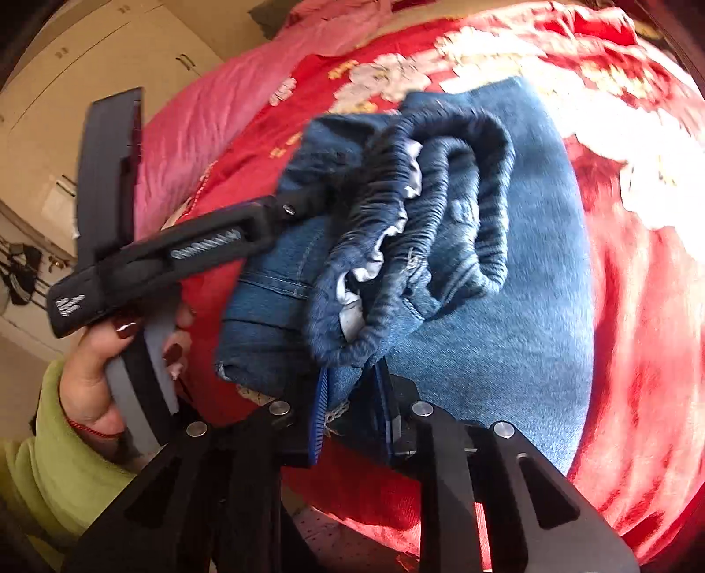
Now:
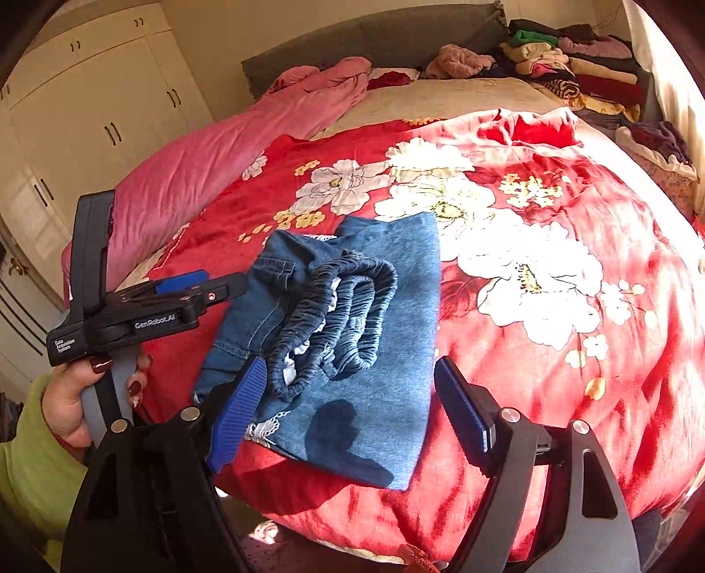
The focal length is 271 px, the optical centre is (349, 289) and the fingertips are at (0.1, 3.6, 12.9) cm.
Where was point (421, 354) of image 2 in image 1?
[578, 263]
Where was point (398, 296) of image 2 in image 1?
[518, 172]
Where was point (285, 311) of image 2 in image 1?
[340, 215]
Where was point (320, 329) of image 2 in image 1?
[399, 228]
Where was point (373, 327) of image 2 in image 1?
[493, 215]
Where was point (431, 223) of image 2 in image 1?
[531, 87]
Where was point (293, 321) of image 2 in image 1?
[351, 224]
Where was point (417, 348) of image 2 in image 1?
[569, 254]
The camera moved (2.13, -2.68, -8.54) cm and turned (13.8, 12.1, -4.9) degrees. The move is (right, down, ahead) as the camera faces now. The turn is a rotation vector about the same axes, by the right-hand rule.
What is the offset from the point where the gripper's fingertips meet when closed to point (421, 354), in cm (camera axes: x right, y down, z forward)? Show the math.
Match in image 1: (578, 263)
Lens distortion: too large to triangulate
Depth by eye ≈ 18.0 cm
Right of the camera ≈ 5.0 cm
Down from the camera ≈ 4.5 cm
Offset = (right, down, depth) − fingertips = (5.0, 4.5, 18.0) − (0.1, 3.6, 12.9) = (4.9, 0.9, 5.1) cm
Between the fingers? no
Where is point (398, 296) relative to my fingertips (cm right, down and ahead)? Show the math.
Match in image 1: (518, 172)
Lens distortion: too large to triangulate
Depth by eye ≈ 21.4 cm
Right of the camera = (x − centre x) × depth / focal length = (398 − 349) × 21.4 / 271 = 3.9 cm
Down from the camera = (y − centre y) × depth / focal length = (296 − 289) × 21.4 / 271 = 0.6 cm
Offset = (right, down, depth) − fingertips = (3.9, 0.6, 21.4) − (0.1, 3.6, 12.9) = (3.8, -3.0, 8.5) cm
Between the fingers? no
